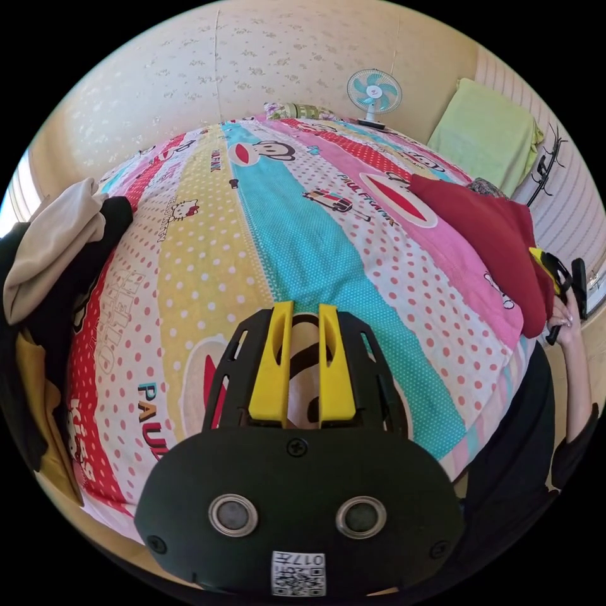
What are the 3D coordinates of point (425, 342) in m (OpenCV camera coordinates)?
(0.122, 0.034, 0.157)

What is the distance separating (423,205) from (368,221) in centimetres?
19.0

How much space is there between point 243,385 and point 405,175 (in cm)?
61.6

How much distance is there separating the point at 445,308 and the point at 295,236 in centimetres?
20.8

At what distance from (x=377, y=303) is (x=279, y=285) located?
0.101 meters

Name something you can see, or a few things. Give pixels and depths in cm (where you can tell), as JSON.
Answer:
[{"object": "green towel", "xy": [486, 133]}, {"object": "small fan", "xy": [374, 91]}, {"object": "cartoon bedsheet", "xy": [297, 239], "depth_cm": 20.7}, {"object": "red thermal shirt", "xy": [486, 233]}]

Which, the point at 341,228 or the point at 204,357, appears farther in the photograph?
the point at 341,228

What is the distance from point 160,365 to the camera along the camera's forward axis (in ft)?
0.415

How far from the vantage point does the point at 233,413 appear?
59mm

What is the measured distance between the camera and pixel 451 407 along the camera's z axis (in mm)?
120

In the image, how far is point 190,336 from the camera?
142 mm

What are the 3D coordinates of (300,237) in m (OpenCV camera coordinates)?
(-0.006, -0.088, 0.209)

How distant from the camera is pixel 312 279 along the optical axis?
18.2cm

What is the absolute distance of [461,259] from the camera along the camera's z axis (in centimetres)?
22.7

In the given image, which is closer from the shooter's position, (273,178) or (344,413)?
(344,413)

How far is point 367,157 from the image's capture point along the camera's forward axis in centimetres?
41.6

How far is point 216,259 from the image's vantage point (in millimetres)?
184

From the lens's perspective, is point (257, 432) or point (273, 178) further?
point (273, 178)
